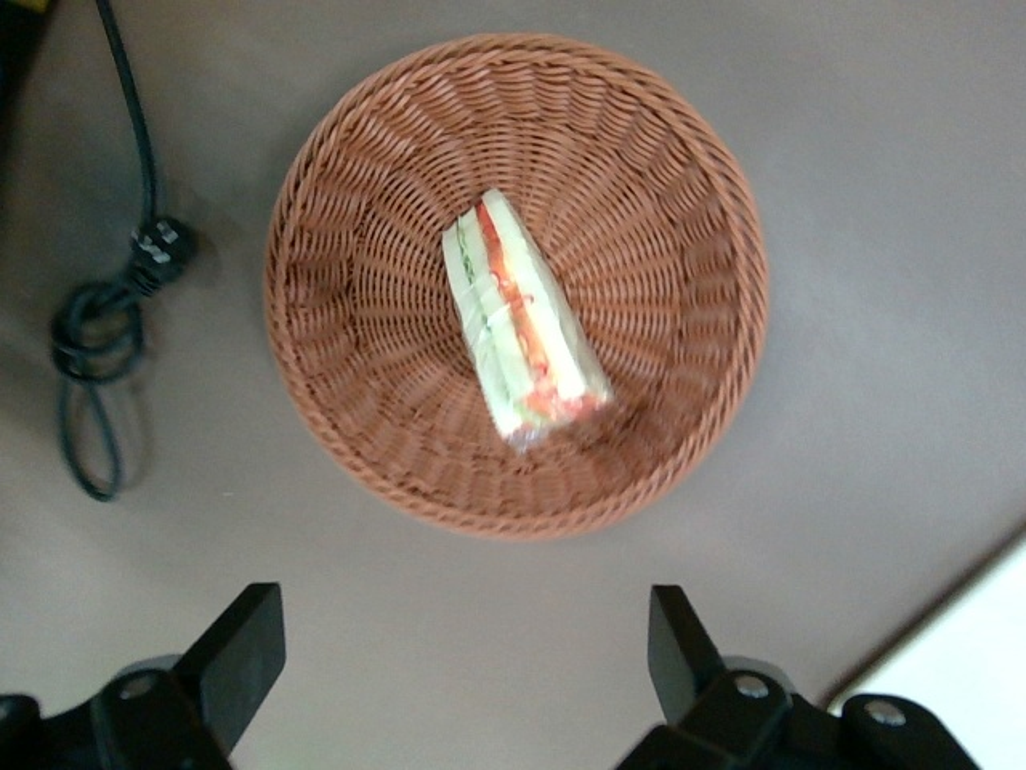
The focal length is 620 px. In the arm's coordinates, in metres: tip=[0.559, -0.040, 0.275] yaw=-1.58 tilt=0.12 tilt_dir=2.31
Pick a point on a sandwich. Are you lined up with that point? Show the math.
Sandwich: pixel (523, 321)
Going straight down, the gripper lands at: (514, 431)
Error right in the image ≈ 0.003 m
Error up in the image ≈ 0.049 m
Image right, in the arm's axes = (cos(yaw), sin(yaw)) = (cos(-1.58), sin(-1.58)) = (-0.009, -1.000)
Image up, in the arm's axes = (-sin(yaw), cos(yaw)) = (1.000, -0.009)
Move = error right × image right + error up × image up = 0.003 × (-0.009, -1.000) + 0.049 × (1.000, -0.009) = (0.049, -0.003) m
Goal = tip + move = (0.559, -0.040) + (0.049, -0.003) = (0.608, -0.043) m
Distance to move = √(0.049² + (-0.003)²) = 0.049 m
Lined up (within 0.02 m)? 0.049 ≥ 0.02, so no
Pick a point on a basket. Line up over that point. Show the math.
Basket: pixel (327, 271)
Going straight down, the gripper lands at: (514, 431)
Error right in the image ≈ -0.127 m
Error up in the image ≈ 0.071 m
Image right, in the arm's axes = (cos(yaw), sin(yaw)) = (cos(-1.58), sin(-1.58)) = (-0.009, -1.000)
Image up, in the arm's axes = (-sin(yaw), cos(yaw)) = (1.000, -0.009)
Move = error right × image right + error up × image up = -0.127 × (-0.009, -1.000) + 0.071 × (1.000, -0.009) = (0.072, 0.126) m
Goal = tip + move = (0.559, -0.040) + (0.072, 0.126) = (0.631, 0.086) m
Distance to move = √(0.072² + 0.126²) = 0.145 m
Lined up to begin with (within 0.02 m)? 0.145 ≥ 0.02, so no
